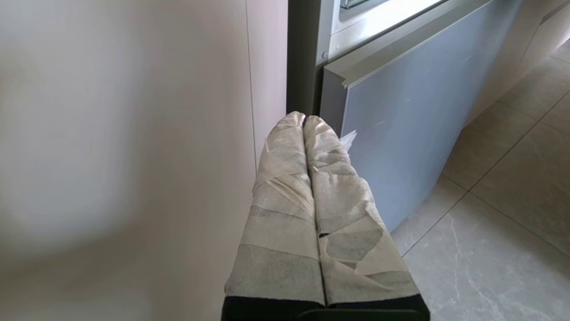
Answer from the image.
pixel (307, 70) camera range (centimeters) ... 56.2
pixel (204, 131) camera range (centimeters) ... 49.5
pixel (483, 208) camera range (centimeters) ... 139.5
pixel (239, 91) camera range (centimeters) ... 50.1
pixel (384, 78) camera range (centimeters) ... 58.1
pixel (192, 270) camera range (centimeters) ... 68.9
